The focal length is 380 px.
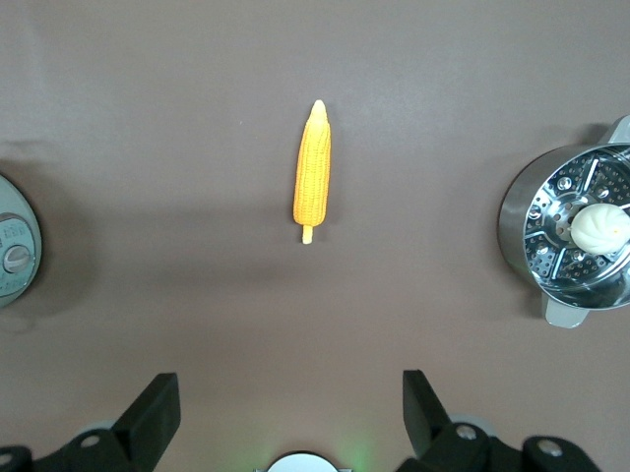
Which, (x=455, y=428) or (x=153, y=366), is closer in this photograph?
(x=455, y=428)

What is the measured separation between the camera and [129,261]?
2.051ft

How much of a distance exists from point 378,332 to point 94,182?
0.52 m

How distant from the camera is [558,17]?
53.3 cm

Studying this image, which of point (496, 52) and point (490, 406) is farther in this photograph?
point (490, 406)

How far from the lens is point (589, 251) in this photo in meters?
0.59

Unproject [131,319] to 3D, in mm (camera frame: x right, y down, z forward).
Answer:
(-318, 140, 648)

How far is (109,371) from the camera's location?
2.205 ft

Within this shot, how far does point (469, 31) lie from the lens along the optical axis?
0.54 meters

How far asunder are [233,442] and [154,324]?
10.54 inches

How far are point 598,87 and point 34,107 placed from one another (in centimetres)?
84.0

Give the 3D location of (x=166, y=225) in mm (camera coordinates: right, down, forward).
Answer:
(-242, -19, 611)

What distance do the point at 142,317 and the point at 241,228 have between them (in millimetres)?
236

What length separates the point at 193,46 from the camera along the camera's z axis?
0.55 metres

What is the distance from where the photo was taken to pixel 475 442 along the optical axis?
0.10 metres

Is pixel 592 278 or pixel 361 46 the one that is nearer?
pixel 361 46

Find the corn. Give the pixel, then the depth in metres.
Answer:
(312, 176), 0.550 metres

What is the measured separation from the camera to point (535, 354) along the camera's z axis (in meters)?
0.65
